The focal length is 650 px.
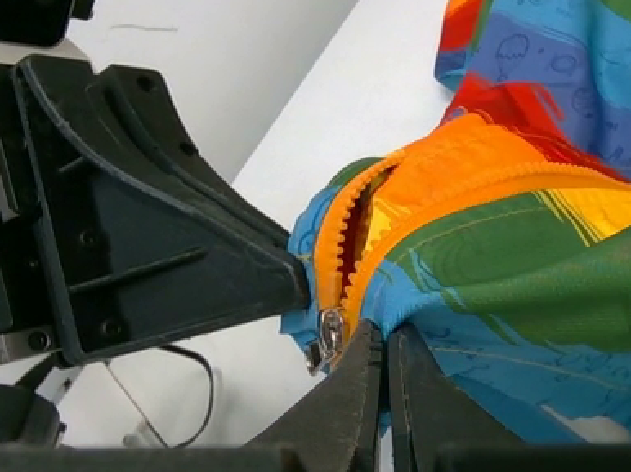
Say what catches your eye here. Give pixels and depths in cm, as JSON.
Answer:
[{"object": "silver zipper slider", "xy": [329, 330], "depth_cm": 17.2}, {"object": "blue hem", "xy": [561, 373], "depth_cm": 15.8}]

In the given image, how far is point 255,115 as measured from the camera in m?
0.831

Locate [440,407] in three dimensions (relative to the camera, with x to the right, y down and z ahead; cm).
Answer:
(1.8, 2.5, 9.2)

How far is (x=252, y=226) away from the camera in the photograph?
0.203 metres

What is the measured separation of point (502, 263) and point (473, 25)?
0.437 metres

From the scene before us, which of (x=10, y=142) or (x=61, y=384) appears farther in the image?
(x=61, y=384)

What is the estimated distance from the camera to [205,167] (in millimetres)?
228

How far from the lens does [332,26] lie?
86.1cm

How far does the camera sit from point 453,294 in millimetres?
140

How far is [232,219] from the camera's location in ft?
0.658

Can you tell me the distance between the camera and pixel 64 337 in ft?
0.709

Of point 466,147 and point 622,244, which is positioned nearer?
point 622,244

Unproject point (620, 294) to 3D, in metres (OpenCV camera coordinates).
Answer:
(0.069, 0.013, 0.137)

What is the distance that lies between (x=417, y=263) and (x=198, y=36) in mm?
699

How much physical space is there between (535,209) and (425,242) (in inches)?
1.21

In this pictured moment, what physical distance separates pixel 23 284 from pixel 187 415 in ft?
1.111

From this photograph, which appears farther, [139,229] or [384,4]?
[384,4]

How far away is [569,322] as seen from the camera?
14.2 centimetres
